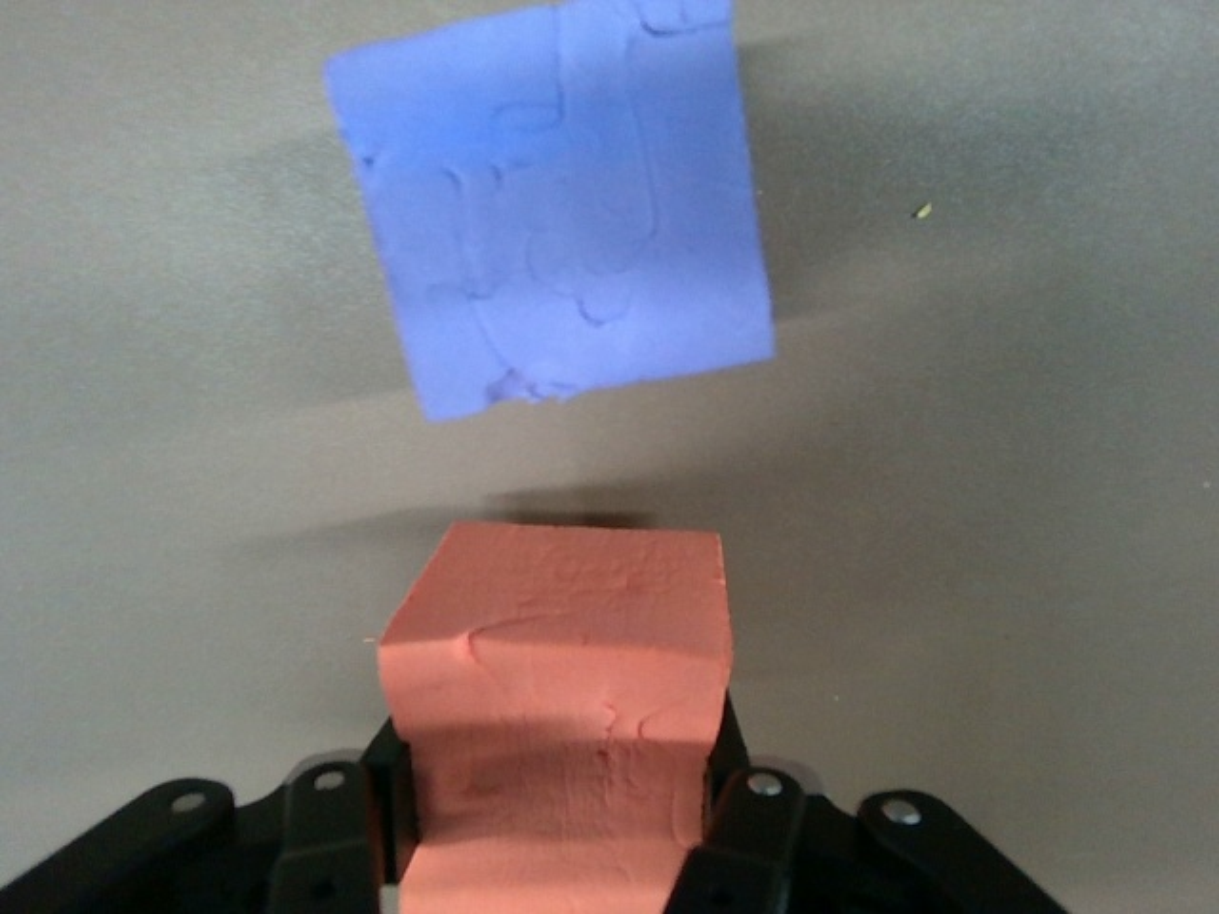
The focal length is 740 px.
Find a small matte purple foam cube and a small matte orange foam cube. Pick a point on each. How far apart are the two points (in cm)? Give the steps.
Small matte purple foam cube: pixel (555, 198), depth ≈ 11.4 cm
Small matte orange foam cube: pixel (562, 734), depth ≈ 12.6 cm
Gap in the image plane ≈ 8.7 cm
Depth gap = 12.6 − 11.4 = 1.2 cm
Total distance = √(gap in the image plane² + depth gap²) = √(8.7² + 1.2²) = 8.8 cm
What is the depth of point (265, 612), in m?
0.206
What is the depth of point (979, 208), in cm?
17.1
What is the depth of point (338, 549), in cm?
20.0
